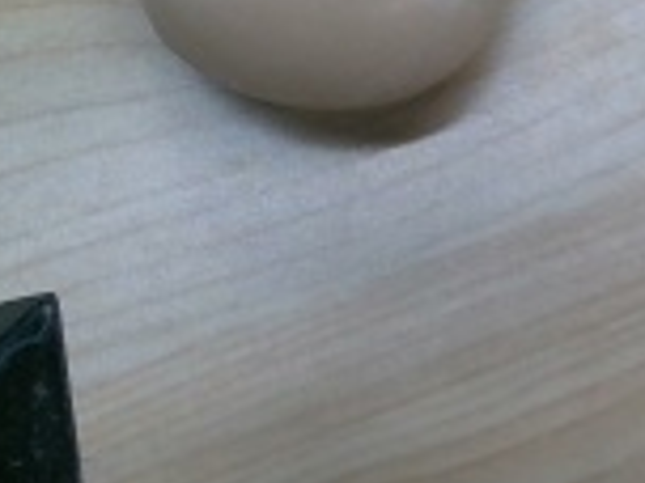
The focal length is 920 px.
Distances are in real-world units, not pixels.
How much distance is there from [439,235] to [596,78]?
0.033 meters

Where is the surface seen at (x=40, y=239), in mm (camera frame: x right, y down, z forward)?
(-42, 0, 146)

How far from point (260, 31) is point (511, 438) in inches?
2.62

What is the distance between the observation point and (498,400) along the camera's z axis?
0.433 ft

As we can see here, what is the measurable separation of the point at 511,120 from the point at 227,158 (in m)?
0.043

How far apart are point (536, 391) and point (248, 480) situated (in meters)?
0.045

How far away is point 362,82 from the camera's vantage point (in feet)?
0.409

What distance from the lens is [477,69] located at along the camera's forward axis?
0.139 meters

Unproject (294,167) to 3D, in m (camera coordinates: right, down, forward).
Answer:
(-0.004, -0.011, 0.141)

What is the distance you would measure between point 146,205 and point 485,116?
5.3 centimetres

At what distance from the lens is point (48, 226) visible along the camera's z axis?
14.6 cm

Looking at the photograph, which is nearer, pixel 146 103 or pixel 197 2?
pixel 197 2

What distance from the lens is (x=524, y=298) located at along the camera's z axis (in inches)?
5.25

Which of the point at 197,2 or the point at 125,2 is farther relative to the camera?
the point at 125,2

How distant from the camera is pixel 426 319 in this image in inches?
5.32

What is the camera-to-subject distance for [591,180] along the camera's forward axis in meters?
0.134

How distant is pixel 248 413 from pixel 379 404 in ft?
0.065

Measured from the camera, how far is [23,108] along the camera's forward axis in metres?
0.149

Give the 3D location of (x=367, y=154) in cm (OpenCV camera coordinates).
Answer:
(0.7, -1.3, 13.9)

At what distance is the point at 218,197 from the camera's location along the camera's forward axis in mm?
142
